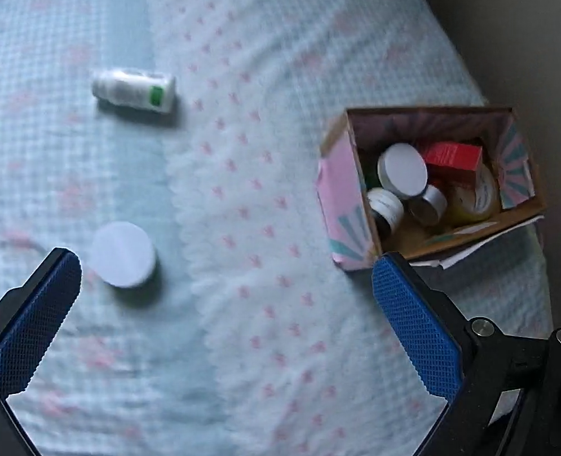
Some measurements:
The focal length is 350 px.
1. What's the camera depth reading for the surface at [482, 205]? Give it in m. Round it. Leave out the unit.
0.46
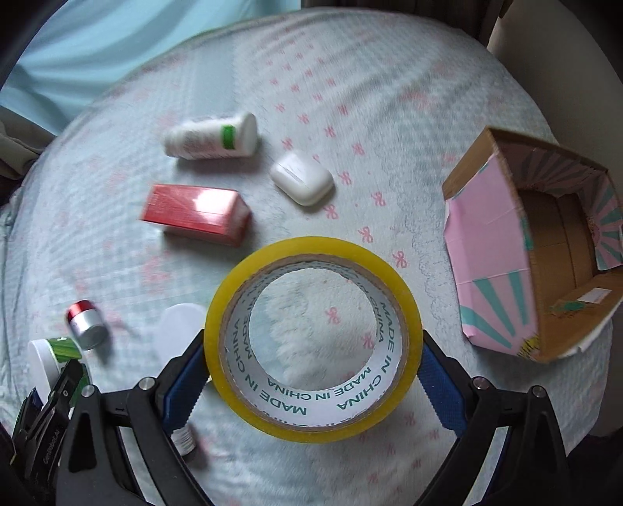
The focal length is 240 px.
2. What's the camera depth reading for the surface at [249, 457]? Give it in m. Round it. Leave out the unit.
0.18
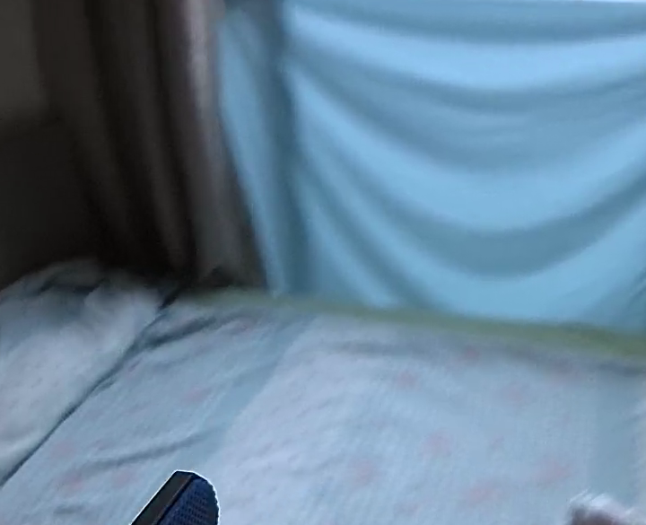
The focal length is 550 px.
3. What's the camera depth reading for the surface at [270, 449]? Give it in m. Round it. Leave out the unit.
0.82
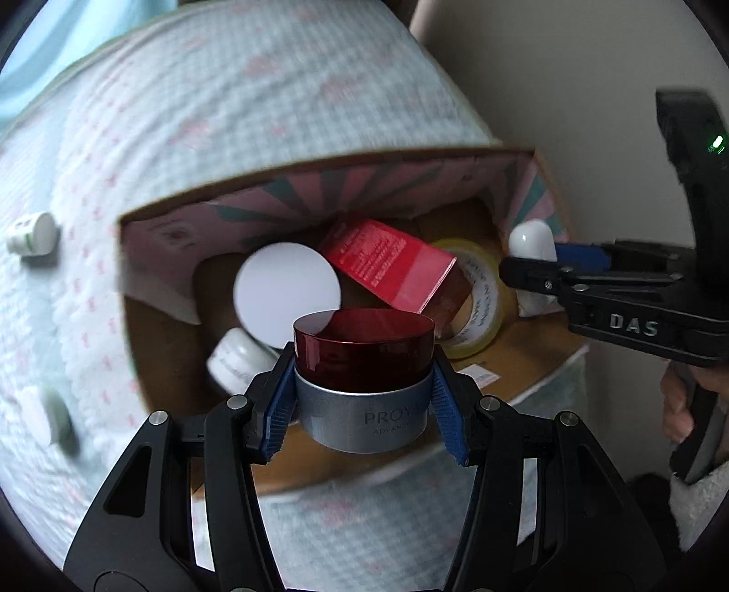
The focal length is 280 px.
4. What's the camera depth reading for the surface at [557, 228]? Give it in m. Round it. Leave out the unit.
0.19
